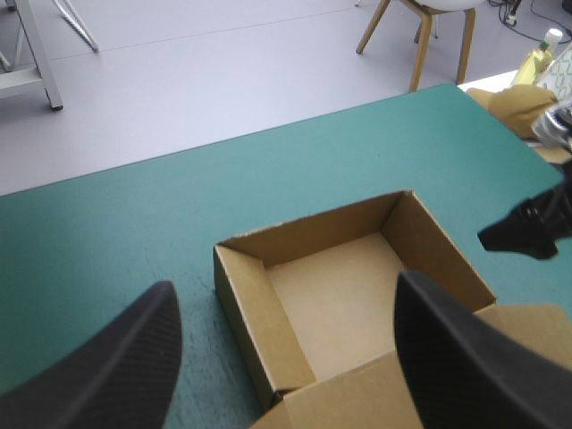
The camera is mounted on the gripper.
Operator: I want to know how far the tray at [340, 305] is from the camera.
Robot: approx. 60.2 centimetres
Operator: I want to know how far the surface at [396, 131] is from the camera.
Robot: approx. 85.7 centimetres
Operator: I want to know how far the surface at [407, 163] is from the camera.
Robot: approx. 80.1 centimetres
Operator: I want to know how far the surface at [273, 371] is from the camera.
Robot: approx. 44.0 centimetres
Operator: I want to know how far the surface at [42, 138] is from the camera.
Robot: approx. 178.4 centimetres
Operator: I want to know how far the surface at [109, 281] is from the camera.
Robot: approx. 59.4 centimetres
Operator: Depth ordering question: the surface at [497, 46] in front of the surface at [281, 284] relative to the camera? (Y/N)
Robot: N
